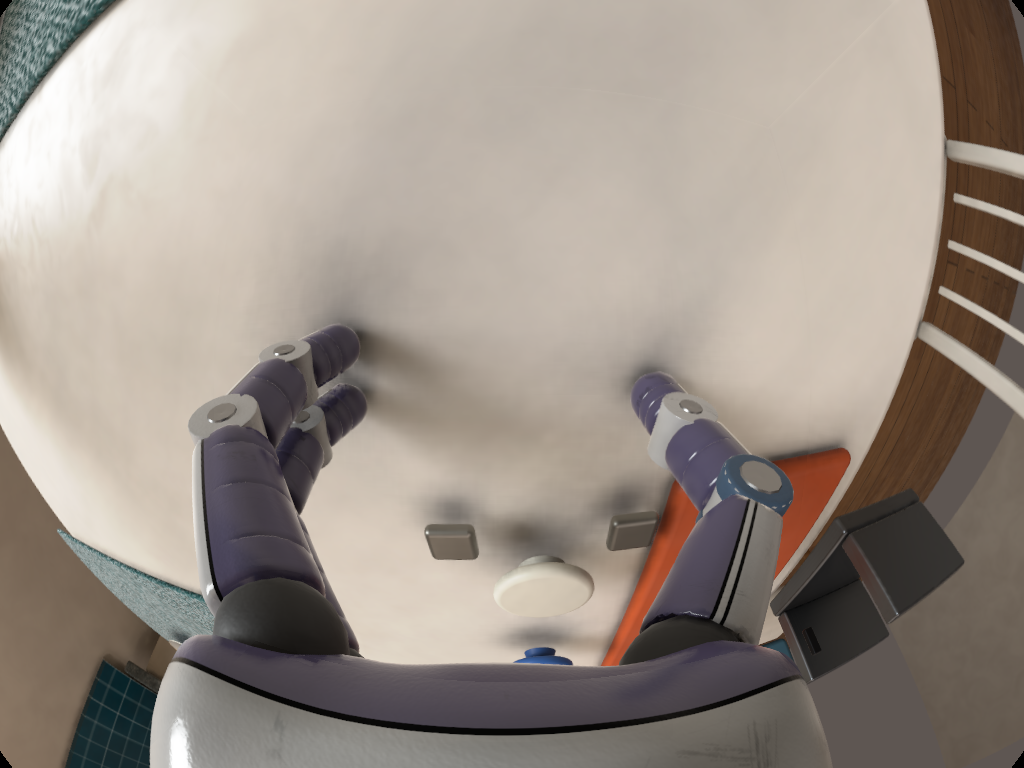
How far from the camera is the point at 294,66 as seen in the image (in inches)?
2.99

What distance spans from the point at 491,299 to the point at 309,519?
15.4 centimetres

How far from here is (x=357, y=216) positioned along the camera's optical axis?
10.4 centimetres

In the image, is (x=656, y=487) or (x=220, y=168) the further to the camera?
(x=656, y=487)

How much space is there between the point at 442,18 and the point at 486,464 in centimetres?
16.2

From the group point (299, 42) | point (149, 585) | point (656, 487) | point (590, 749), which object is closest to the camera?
point (590, 749)

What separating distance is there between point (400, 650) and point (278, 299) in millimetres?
310

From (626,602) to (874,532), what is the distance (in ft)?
0.648

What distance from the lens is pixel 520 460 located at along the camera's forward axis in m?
0.153

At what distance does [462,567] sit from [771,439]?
0.176 m

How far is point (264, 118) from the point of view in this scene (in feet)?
0.274

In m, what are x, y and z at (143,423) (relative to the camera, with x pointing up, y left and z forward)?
(-0.023, 0.212, 0.145)

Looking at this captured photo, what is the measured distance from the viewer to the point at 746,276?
0.114 m

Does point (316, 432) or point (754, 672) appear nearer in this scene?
point (754, 672)

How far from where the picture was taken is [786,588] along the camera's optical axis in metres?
0.237

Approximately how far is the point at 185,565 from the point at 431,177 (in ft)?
1.228

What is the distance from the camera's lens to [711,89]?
8.3 cm

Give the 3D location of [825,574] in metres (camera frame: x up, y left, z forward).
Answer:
(-0.158, -0.260, 0.211)

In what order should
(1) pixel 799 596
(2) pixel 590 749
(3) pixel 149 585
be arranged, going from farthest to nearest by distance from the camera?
(3) pixel 149 585 > (1) pixel 799 596 > (2) pixel 590 749

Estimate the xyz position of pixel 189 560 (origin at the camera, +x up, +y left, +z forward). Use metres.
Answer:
(-0.152, 0.278, 0.218)

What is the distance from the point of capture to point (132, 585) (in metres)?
0.276

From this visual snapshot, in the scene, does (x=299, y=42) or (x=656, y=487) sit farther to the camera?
(x=656, y=487)

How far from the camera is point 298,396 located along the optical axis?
8.8 cm
